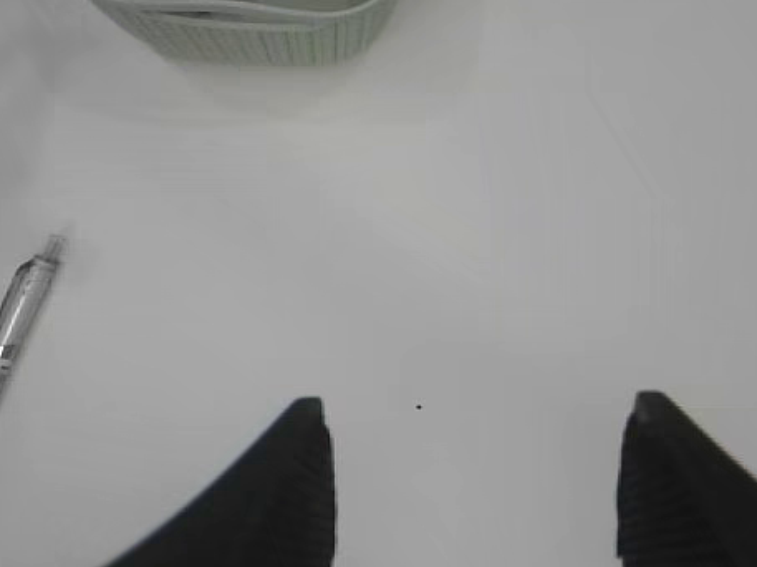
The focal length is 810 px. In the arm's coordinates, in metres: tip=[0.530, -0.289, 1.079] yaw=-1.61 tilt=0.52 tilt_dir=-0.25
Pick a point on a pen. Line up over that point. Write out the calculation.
Pen: at (32, 282)
Going straight down, the gripper lands at: (392, 342)
Error right in the image ≈ -0.173 m
Error up in the image ≈ 0.030 m
Image right, in the arm's axes = (cos(yaw), sin(yaw)) = (cos(-1.61), sin(-1.61)) = (-0.039, -0.999)
Image up, in the arm's axes = (-sin(yaw), cos(yaw)) = (0.999, -0.039)
Move = error right × image right + error up × image up = -0.173 × (-0.039, -0.999) + 0.030 × (0.999, -0.039) = (0.037, 0.172) m
New position = tip + move = (0.530, -0.289) + (0.037, 0.172) = (0.567, -0.117) m
Distance to move = √(0.037² + 0.172²) = 0.176 m
Lined up before moving (within 0.02 m)? 0.176 ≥ 0.02, so no
